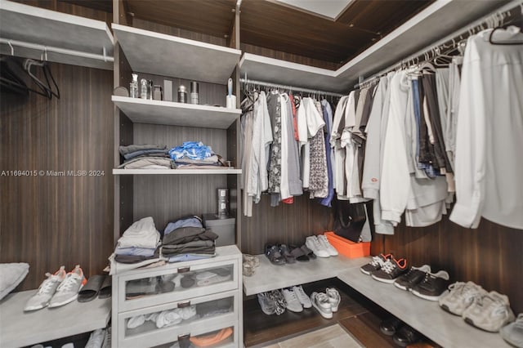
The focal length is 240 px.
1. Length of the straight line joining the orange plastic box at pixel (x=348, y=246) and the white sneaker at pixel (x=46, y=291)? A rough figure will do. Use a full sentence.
The actual distance between the orange plastic box at pixel (x=348, y=246) and the white sneaker at pixel (x=46, y=291) is close to 1605 millimeters.
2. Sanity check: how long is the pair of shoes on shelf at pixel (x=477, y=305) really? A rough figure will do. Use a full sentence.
Lengthwise, the pair of shoes on shelf at pixel (x=477, y=305) comes in at around 301 millimeters.
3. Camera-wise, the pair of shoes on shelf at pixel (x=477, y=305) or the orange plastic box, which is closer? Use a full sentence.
Checking the pair of shoes on shelf at pixel (x=477, y=305) against the orange plastic box, the one with less depth is the pair of shoes on shelf.
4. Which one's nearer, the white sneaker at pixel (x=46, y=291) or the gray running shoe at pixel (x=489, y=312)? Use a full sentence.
Out of the white sneaker at pixel (x=46, y=291) and the gray running shoe at pixel (x=489, y=312), closest to the camera is the gray running shoe.
